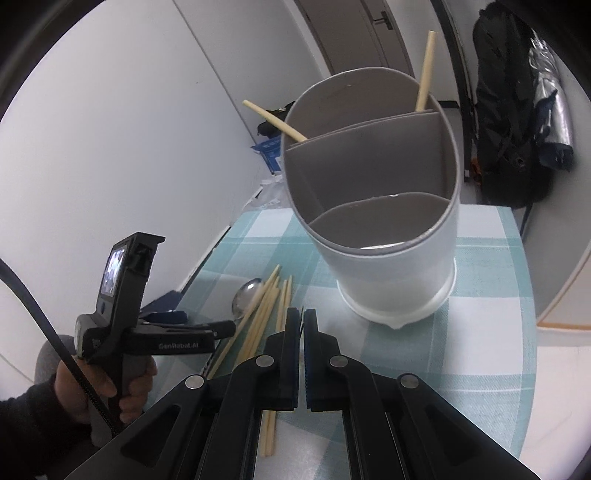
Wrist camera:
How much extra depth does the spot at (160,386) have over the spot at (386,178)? approximately 3.0 inches
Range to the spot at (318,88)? approximately 5.4 inches
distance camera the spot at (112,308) approximately 5.0 inches
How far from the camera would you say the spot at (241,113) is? approximately 44.2 inches
